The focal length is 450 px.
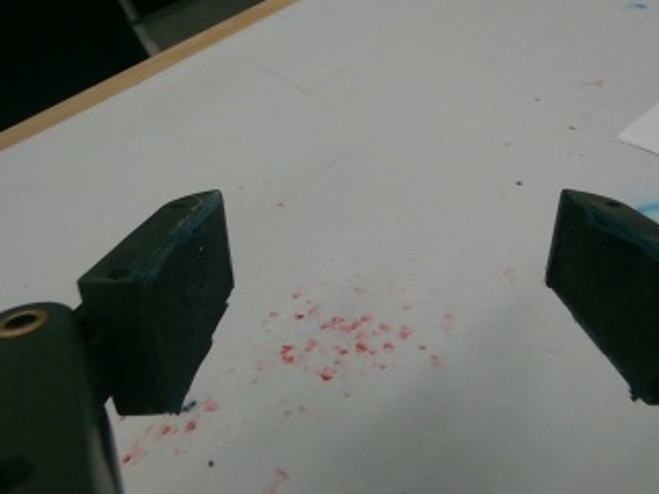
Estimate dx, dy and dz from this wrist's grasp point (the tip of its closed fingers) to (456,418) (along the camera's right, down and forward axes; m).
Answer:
(0.028, 0.061, 0.038)

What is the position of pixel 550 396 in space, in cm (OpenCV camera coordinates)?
(7.3, 4.9, 14.1)

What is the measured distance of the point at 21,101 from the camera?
1446mm

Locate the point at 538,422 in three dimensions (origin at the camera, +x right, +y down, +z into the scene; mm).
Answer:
(67, 56, 137)

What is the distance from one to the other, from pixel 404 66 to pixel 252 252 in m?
0.170

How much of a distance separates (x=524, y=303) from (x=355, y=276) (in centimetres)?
7.0

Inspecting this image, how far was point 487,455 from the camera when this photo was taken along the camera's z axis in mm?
135

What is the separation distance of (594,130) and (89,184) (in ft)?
0.977

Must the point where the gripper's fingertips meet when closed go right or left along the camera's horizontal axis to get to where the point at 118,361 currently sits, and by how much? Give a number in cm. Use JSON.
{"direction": "left", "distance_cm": 4.9}

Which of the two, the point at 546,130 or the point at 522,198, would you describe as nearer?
the point at 522,198

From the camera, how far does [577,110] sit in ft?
0.741

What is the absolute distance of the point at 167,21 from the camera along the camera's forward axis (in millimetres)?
1496

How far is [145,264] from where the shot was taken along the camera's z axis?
78mm

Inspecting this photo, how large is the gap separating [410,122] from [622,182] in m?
0.115

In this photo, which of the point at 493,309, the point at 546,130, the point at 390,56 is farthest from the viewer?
the point at 390,56

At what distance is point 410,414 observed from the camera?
0.490 feet

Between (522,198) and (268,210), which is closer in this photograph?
(522,198)

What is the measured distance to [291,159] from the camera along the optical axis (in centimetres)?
26.1

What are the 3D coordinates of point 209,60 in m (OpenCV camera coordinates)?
(-0.098, -0.154, 0.378)

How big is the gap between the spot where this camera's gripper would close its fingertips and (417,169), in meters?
0.130

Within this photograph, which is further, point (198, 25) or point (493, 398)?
point (198, 25)

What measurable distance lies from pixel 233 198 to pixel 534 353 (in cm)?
17.1

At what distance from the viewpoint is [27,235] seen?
27.7cm

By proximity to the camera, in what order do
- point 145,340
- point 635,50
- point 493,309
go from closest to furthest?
point 145,340
point 493,309
point 635,50

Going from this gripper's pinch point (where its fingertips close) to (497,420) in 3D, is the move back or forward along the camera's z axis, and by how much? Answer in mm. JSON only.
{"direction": "forward", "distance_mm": 33}

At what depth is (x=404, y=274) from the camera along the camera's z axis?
0.187 m

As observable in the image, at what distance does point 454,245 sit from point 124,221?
184mm
